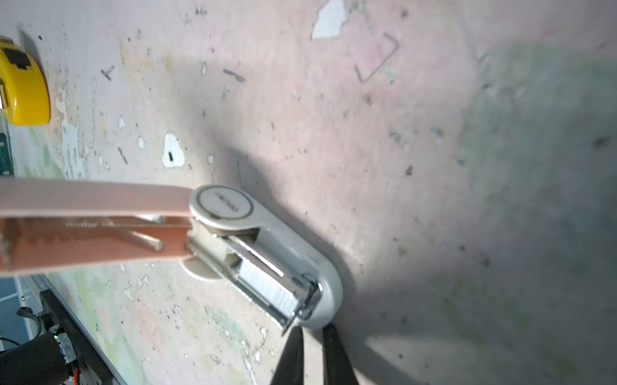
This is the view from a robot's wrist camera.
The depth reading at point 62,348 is 11 inches.
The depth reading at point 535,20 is 2 inches.
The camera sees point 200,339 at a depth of 6 inches.
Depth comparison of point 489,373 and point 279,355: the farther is point 279,355.
